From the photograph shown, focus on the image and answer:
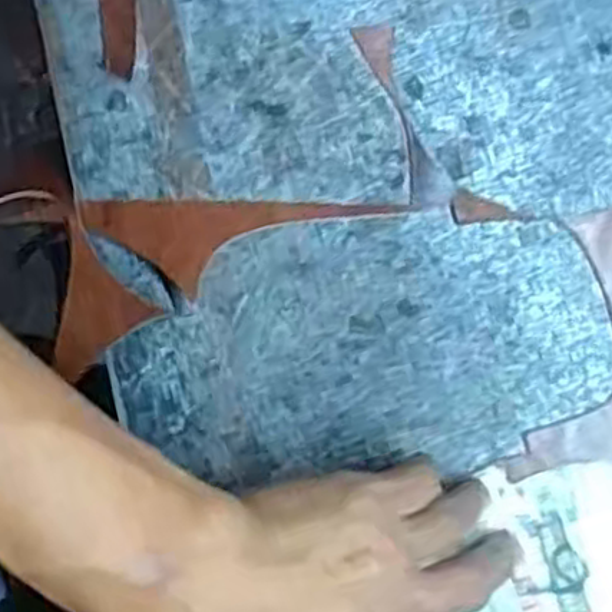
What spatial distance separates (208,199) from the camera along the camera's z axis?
0.430 m

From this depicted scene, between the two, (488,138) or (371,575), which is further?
(488,138)

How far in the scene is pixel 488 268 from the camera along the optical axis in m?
0.435

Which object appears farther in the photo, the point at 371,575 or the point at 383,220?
the point at 383,220

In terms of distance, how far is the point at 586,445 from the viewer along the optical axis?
1.430 ft

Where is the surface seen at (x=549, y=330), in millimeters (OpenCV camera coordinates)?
(107, 10, 436)

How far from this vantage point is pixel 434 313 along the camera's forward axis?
0.434m

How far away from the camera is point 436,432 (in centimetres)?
43.5

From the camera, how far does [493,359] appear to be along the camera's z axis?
0.435 m

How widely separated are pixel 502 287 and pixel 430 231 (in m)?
0.040

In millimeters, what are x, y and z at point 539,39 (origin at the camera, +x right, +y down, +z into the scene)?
(106, -121, 437)

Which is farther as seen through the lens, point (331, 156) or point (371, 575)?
point (331, 156)

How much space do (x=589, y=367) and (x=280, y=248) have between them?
0.477 ft

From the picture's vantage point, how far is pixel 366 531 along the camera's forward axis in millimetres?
347

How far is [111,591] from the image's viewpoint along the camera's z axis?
29.5 centimetres

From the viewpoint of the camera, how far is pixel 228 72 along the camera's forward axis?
43.1 centimetres

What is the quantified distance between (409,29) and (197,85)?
3.93 inches

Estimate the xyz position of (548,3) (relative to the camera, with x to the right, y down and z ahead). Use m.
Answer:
(0.110, -0.138, 0.437)

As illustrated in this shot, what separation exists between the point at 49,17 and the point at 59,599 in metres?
0.256

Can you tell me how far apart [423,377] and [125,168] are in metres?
0.162

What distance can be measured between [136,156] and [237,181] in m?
0.047
